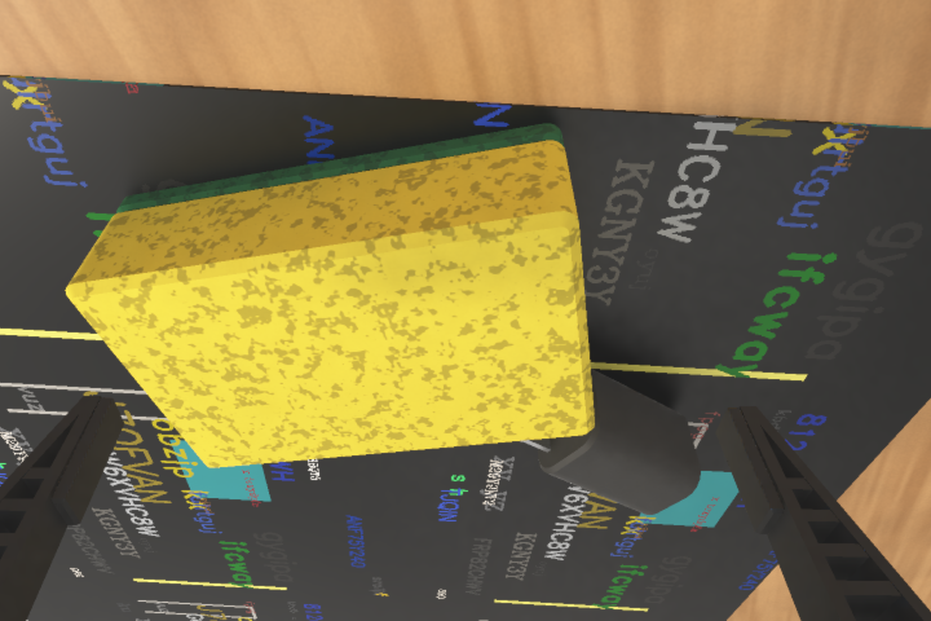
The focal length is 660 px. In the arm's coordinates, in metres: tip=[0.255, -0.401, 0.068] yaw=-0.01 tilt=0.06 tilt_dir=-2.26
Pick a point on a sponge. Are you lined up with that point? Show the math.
Sponge: at (354, 302)
Where the gripper would land: (429, 304)
Error right in the picture ≈ -0.015 m
Error up in the picture ≈ 0.000 m
Picture right, in the arm's axes = (cos(yaw), sin(yaw)) = (cos(-0.01), sin(-0.01)) = (1.000, -0.010)
Picture up, in the arm's axes = (-sin(yaw), cos(yaw)) = (0.010, 1.000)
Move = error right · picture right + error up · picture up = -0.015 · (1.000, -0.010) + 0.000 · (0.010, 1.000) = (-0.015, 0.000) m
New position = tip + move = (0.255, -0.401) + (-0.015, 0.000) = (0.240, -0.401) m
Distance to move = √((-0.015)² + 0.000²) = 0.015 m
Lined up (within 0.02 m)? 0.015 < 0.02, so yes
